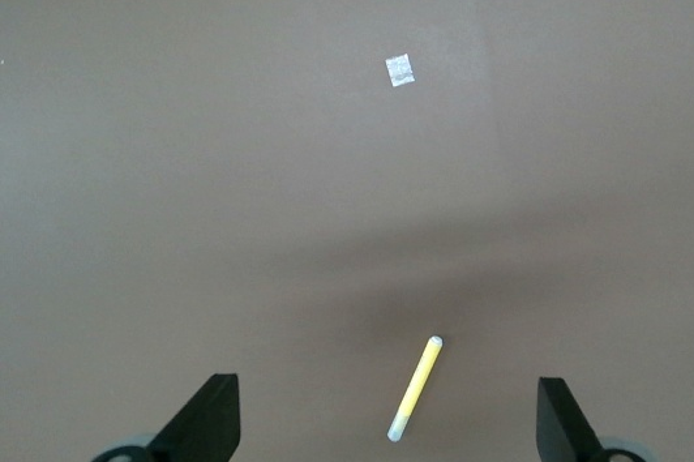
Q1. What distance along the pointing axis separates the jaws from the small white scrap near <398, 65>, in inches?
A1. 15.0 in.

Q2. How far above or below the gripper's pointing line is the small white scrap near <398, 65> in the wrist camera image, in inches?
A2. 6.5 in up.

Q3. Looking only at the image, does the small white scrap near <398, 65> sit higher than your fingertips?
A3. Yes.

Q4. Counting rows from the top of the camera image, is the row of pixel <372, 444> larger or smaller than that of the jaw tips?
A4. Larger.

